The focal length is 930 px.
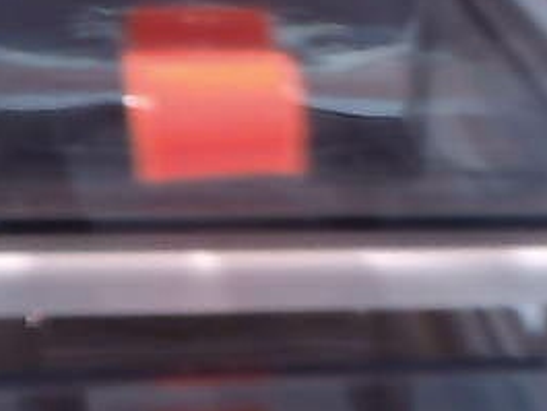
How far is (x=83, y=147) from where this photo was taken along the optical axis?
11.8 cm

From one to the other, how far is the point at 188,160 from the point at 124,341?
0.045 m

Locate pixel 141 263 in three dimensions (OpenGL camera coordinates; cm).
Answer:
(-1.6, -0.7, -11.5)

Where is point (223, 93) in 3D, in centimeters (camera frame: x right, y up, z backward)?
(-0.5, 1.1, -9.8)

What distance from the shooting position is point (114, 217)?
0.380 feet

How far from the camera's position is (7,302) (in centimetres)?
11.3

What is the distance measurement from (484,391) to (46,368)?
2.54 inches

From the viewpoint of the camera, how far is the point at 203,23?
0.109m

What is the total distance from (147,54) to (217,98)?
10 millimetres

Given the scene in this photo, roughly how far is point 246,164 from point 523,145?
0.040m

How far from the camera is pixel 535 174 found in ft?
0.386

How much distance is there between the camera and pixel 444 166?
118 millimetres

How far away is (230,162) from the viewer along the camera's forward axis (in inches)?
3.91

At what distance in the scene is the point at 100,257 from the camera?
4.49 inches

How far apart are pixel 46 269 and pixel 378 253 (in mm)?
40

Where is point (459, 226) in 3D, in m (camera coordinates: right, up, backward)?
(0.024, -0.003, -0.118)

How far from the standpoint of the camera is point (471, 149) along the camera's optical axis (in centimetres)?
11.8
